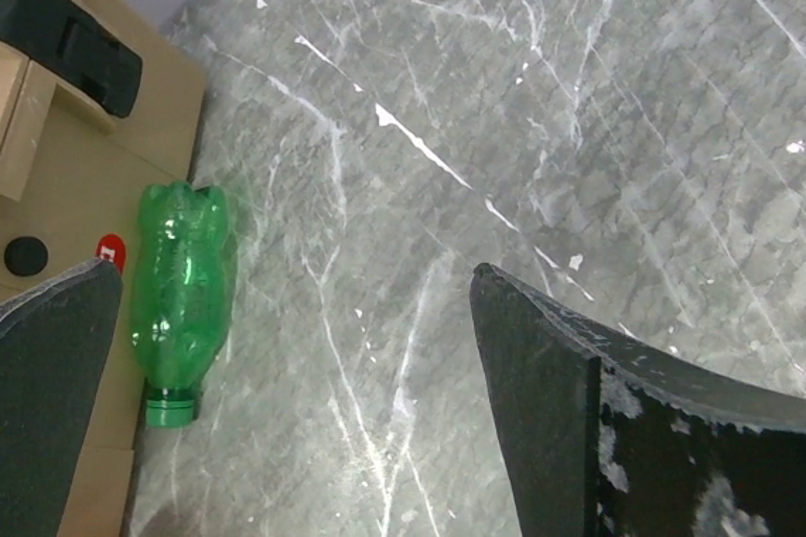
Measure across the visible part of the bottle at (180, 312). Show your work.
Physical size ≈ 15.6 cm
Opposite edges: (172, 427), (189, 186)
Size in pixels = sqrt((189 - 172)^2 + (427 - 186)^2) = 242 px
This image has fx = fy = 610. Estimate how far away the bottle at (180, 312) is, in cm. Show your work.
Distance = focal length * physical size / size in pixels = 610 * 15.6 / 242 = 39.3 cm
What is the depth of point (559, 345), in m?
0.095
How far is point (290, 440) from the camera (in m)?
0.365
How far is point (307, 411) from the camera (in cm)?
36.6
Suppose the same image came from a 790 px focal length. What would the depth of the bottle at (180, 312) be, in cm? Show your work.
Distance = focal length * physical size / size in pixels = 790 * 15.6 / 242 = 50.9 cm
